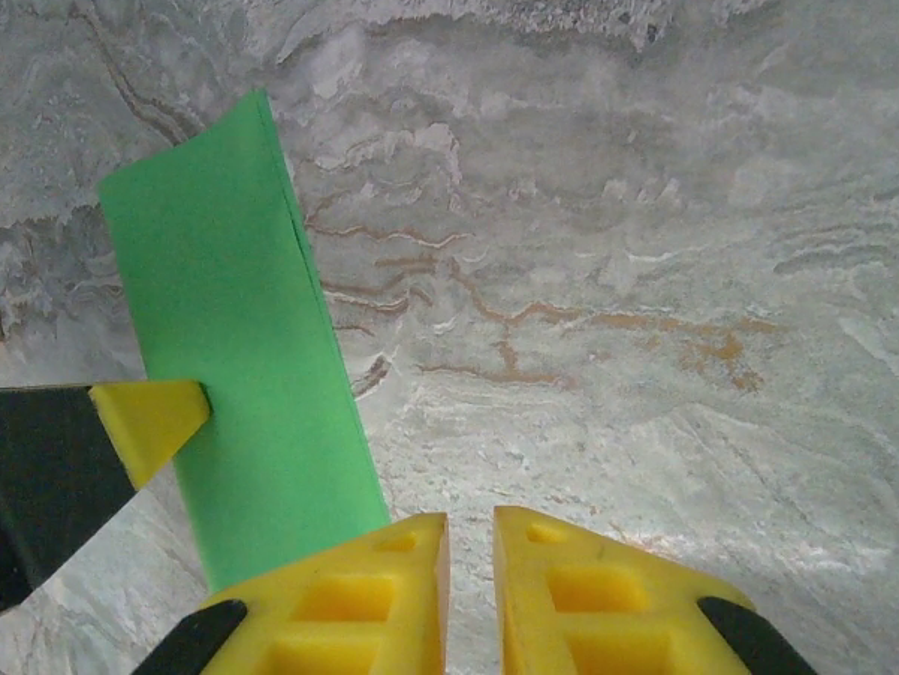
Prompt: how far r the fingers from the paper near (232, 346)
Response: 6.1 inches

